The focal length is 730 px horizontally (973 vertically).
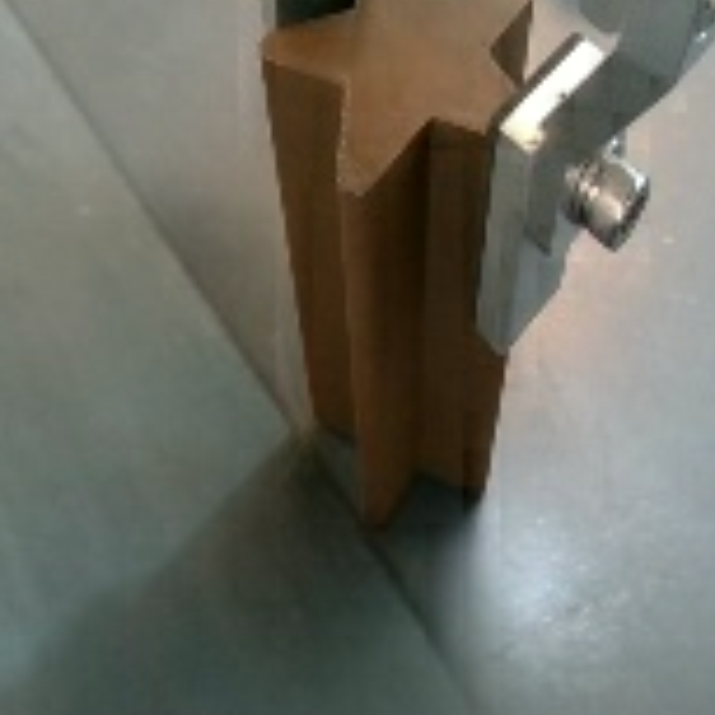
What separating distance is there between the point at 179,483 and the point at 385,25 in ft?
0.293

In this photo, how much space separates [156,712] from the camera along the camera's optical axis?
0.128m

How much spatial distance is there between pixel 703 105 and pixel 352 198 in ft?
0.673

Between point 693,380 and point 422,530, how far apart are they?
0.296ft

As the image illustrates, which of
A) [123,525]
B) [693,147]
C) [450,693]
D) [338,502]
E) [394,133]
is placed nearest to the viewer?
[394,133]

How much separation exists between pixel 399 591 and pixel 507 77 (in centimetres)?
11.3

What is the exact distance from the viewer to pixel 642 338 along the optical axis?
22.6 centimetres

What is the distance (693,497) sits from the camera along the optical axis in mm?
203

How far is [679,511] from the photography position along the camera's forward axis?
202 millimetres

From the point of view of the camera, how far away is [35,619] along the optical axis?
0.417 feet

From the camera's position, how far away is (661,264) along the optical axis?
23.7cm

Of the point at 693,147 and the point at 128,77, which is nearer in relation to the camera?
the point at 693,147

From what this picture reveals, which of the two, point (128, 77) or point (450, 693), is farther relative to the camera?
point (128, 77)

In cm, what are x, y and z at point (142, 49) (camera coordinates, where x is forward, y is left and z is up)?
(29.7, 8.8, 9.5)

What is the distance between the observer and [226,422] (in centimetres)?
19.3

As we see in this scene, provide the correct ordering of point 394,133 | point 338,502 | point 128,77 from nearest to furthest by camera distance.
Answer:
point 394,133, point 338,502, point 128,77

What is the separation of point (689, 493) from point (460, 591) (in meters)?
0.069

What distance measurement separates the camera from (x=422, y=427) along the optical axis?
18.2cm

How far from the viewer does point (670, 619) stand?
0.190 metres

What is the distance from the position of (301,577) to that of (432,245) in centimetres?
6.9

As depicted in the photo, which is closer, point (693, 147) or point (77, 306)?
point (77, 306)

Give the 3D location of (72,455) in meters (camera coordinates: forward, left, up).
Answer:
(0.156, 0.060, -0.016)

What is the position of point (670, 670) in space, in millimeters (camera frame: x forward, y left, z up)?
(185, -80, -60)
